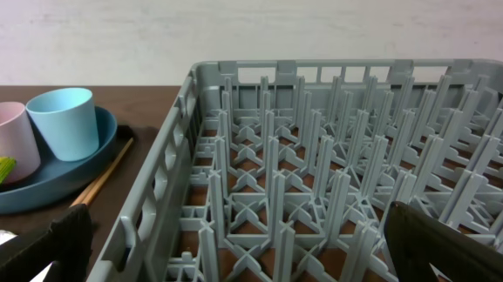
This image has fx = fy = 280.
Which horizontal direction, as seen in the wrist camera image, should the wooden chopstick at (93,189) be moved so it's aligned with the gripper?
Right
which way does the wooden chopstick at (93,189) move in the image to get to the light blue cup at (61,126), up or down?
Up
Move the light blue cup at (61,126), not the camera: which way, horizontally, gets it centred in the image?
Right
